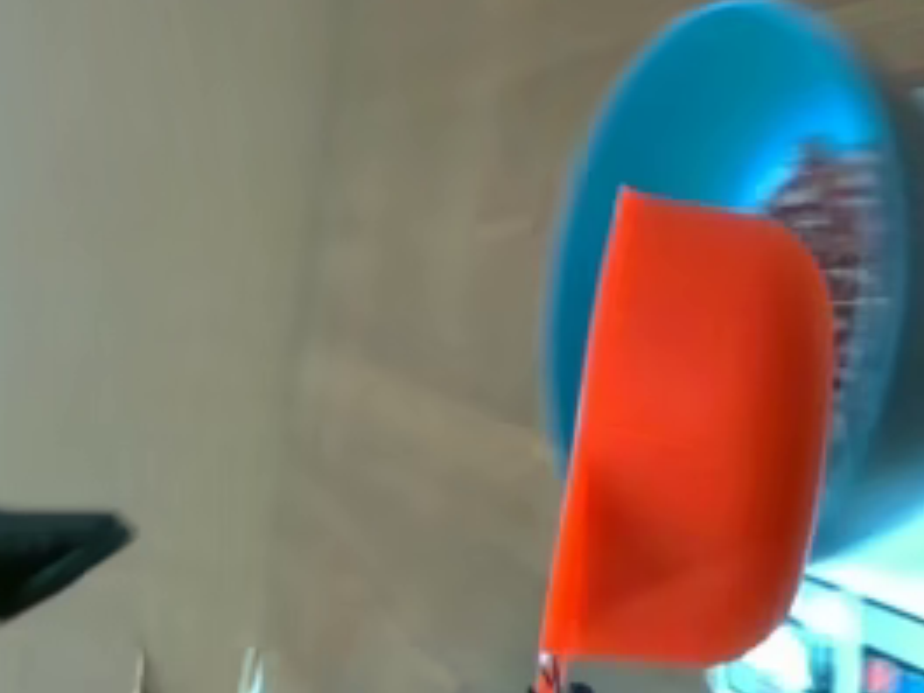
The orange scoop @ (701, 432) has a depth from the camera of 0.134 m.
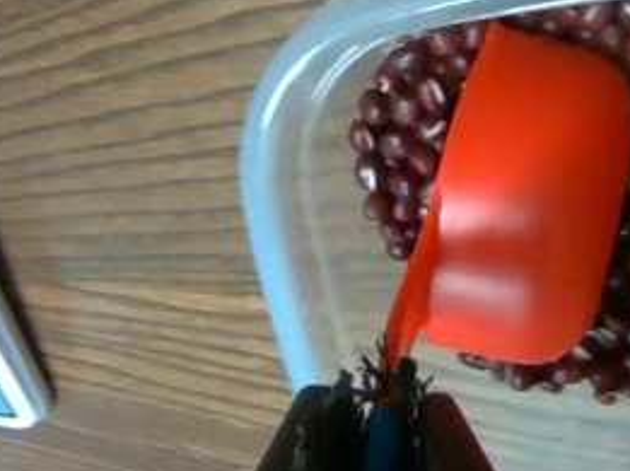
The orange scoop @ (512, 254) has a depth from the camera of 0.132 m.
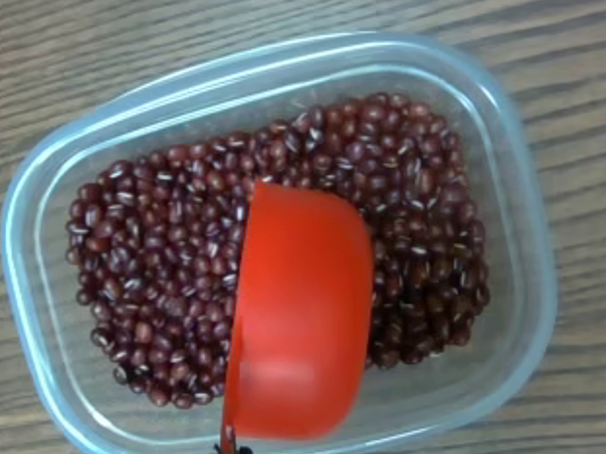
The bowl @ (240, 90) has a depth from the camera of 0.185 m.
